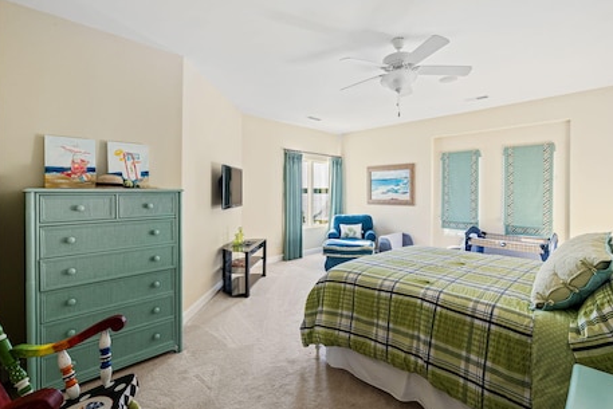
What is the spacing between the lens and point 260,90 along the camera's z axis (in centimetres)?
401

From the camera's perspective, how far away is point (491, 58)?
283cm

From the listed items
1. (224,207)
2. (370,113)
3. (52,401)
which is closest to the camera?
(52,401)

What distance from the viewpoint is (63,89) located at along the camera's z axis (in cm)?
243

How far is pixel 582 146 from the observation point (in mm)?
3756

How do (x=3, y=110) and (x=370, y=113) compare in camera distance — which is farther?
(x=370, y=113)

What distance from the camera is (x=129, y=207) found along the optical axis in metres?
2.39

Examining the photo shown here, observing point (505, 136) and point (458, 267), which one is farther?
point (505, 136)

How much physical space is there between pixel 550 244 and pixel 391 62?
3166 mm

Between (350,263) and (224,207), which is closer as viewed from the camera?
(350,263)

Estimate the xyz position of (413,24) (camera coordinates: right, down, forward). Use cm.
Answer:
(85, -141, 230)

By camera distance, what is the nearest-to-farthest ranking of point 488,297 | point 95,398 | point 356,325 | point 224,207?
point 95,398
point 488,297
point 356,325
point 224,207

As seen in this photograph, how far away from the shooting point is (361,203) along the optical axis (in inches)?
257

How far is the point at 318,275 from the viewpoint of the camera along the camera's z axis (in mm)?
4985

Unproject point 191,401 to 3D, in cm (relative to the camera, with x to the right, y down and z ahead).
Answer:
(-72, 125, 211)

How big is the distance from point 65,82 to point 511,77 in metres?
4.25

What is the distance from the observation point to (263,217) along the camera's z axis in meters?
5.68

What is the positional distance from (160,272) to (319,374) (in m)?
1.46

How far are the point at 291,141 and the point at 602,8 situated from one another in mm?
4668

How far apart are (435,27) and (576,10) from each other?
0.95 m

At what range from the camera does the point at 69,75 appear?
2457mm

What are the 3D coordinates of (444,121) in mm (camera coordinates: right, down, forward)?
(2419, -1449, 5152)

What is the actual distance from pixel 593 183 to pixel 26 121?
19.1ft
